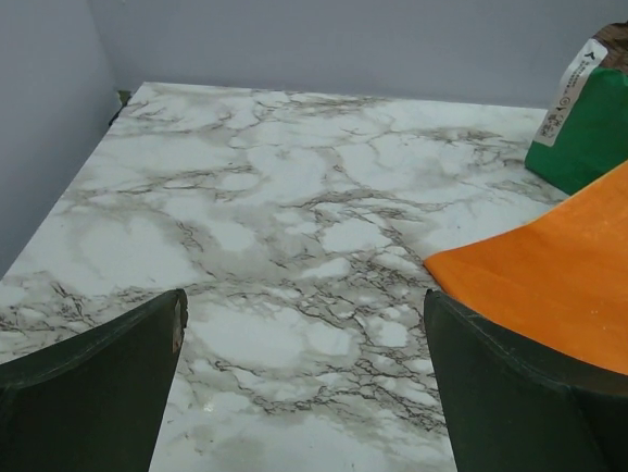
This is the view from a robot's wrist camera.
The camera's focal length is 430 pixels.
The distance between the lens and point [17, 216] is thirty-eight centimetres.
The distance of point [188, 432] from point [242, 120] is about thirty-four centimetres.
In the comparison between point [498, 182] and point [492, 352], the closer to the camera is point [492, 352].
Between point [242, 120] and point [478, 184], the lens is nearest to point [478, 184].
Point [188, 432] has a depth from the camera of twenty-four centimetres.
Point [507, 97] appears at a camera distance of fifty-three centimetres.
